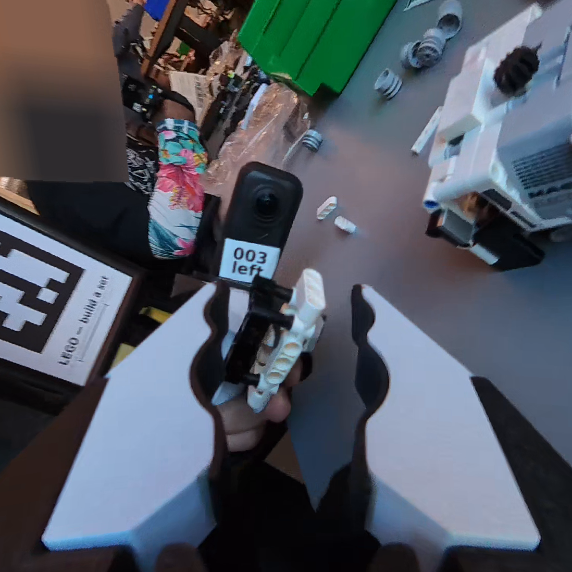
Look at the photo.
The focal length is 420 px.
- the table at pixel (x=552, y=372) vs the surface at (x=94, y=460) farther: table at pixel (x=552, y=372)
- line length the table at pixel (x=552, y=372) to the framed marker card at pixel (x=0, y=286) (inches): 25.9
- the framed marker card at pixel (x=0, y=286) camera depth (inches): 23.2
- which farther the surface at (x=153, y=372) vs the surface at (x=218, y=171): surface at (x=218, y=171)
- the surface at (x=332, y=483) z-depth (inches): 9.0
- range the surface at (x=152, y=64) to the surface at (x=259, y=28) (inches): 91.5
- depth at the surface at (x=385, y=327) (inches): 4.3
- range to the surface at (x=259, y=28) (inches): 24.1
